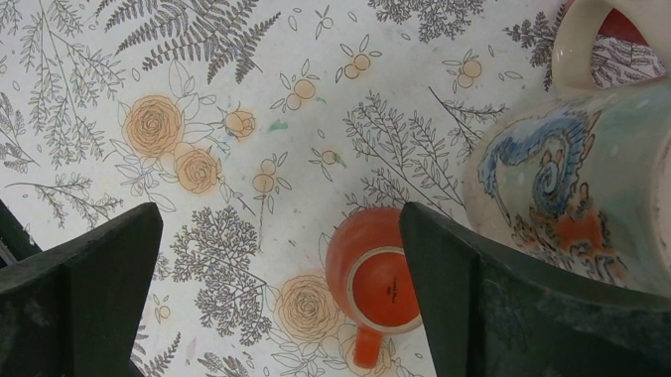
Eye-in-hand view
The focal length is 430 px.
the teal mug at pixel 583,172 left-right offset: Right by 9 centimeters.
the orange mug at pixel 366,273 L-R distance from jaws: Right by 4 centimeters.
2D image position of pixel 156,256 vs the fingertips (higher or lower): Lower.
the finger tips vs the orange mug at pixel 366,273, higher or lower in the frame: Higher.
